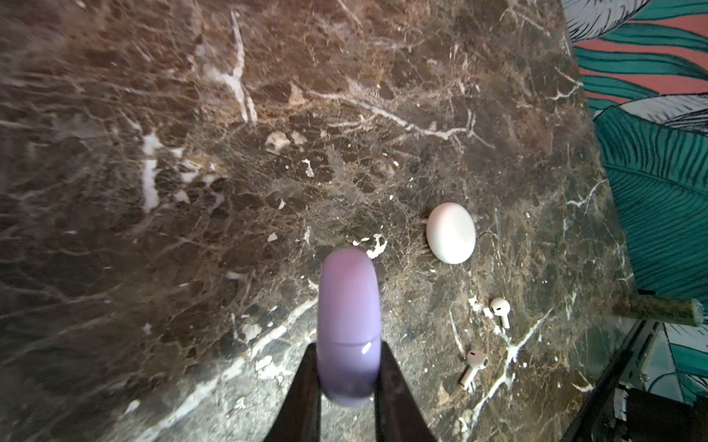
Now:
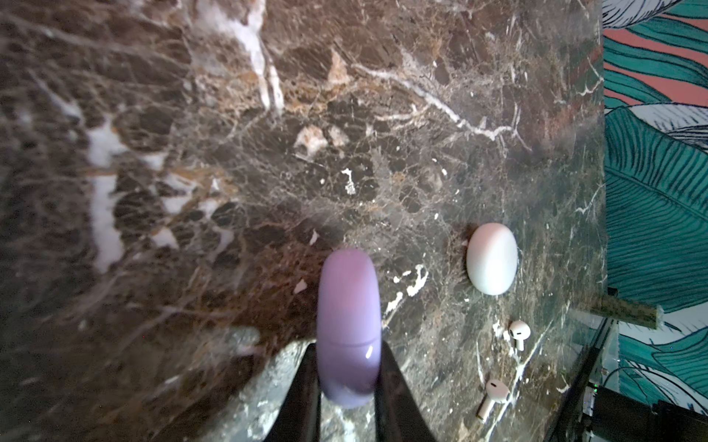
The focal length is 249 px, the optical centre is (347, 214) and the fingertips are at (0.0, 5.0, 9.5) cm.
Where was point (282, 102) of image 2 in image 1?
[256, 117]
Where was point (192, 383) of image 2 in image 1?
[196, 290]
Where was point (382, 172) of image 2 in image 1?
[337, 162]
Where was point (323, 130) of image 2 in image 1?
[286, 134]
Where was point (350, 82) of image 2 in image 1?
[306, 103]
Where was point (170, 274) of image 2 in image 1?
[184, 218]
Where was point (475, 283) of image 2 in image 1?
[436, 254]
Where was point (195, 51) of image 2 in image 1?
[201, 92]
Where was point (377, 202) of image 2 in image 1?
[333, 183]
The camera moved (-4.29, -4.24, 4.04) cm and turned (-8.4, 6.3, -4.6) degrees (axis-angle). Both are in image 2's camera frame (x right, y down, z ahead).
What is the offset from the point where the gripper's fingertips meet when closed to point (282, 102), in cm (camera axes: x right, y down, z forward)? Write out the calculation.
In image 1: (256, 117)
Lens distortion: small
Without the rotation = (256, 117) rotated by (8.4, -6.3, 4.6) degrees = (226, 57)
Shift in x = 226 − 282 = -56 px
Pixels from centre = 226 − 347 = -121 px
Depth = (focal length × move right − pixels from centre × move ahead) ÷ shift = (249 × (-4.29) − (-121) × 4.04) ÷ (-56) = (-1068.21 − (-488.84)) ÷ (-56) = -579.37 ÷ (-56) = 10.3 cm
Right of the camera ≈ -2.7 cm
Down from the camera ≈ -4.4 cm
From the fingertips = (right, down, depth) − fingertips = (-2.7, -4.4, 10.3) − (0.0, 5.0, 9.5) = (-2.7, -9.4, 0.8) cm
Between the fingers? no
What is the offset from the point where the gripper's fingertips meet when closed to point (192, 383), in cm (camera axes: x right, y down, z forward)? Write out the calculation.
In image 1: (196, 290)
Lens distortion: small
Without the rotation = (196, 290) rotated by (8.4, -6.3, 4.6) degrees = (157, 242)
Shift in y = 242 − 383 = -141 px
Pixels from centre = 242 − 214 = 28 px
Depth = (focal length × move down − pixels from centre × move ahead) ÷ shift = (249 × (-4.24) − 28 × 4.04) ÷ (-141) = (-1055.76 − 113.12) ÷ (-141) = -1168.88 ÷ (-141) = 8.3 cm
Right of the camera ≈ -5.2 cm
Down from the camera ≈ 5.3 cm
From the fingertips = (right, down, depth) − fingertips = (-5.2, 5.3, 8.3) − (0.0, 5.0, 9.5) = (-5.2, 0.3, -1.2) cm
Between the fingers? no
